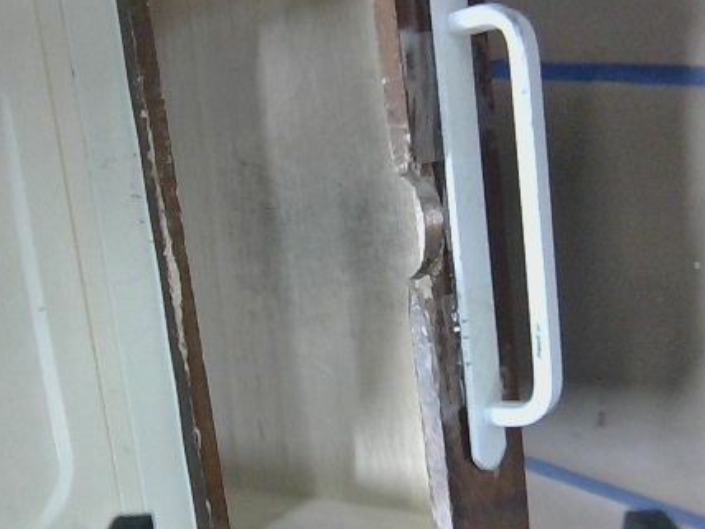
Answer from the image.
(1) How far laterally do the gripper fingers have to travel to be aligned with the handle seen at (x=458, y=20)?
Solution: About 1.3 in to the right, I think.
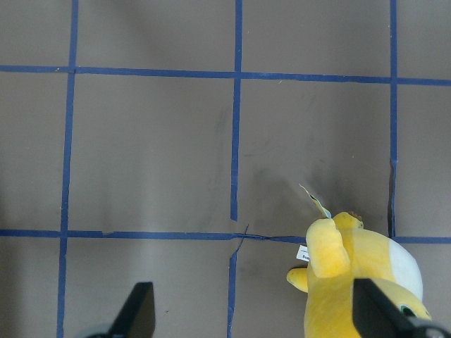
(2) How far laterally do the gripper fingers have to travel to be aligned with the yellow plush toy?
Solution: About 4.7 in to the right, I think.
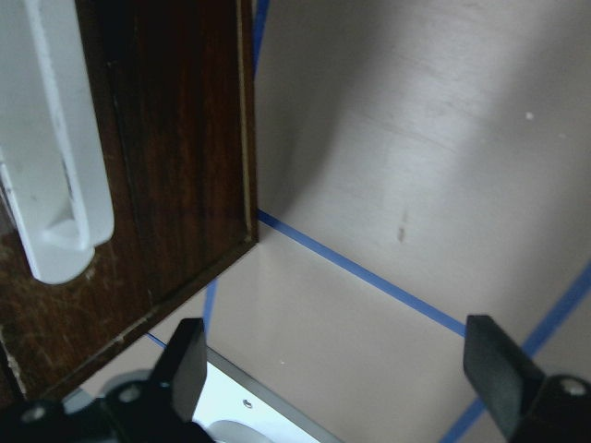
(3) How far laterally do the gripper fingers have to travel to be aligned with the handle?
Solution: About 4.4 in to the left, I think.
